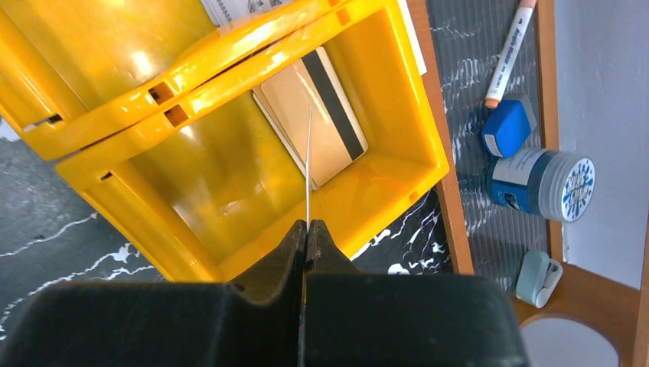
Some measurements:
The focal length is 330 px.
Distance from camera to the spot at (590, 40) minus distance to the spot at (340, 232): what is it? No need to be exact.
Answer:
15 centimeters, approximately.
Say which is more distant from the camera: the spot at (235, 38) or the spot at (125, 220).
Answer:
The more distant is the spot at (125, 220).
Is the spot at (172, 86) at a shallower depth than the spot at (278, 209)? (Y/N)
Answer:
Y
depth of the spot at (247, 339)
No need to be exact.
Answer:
The depth is 4 centimeters.
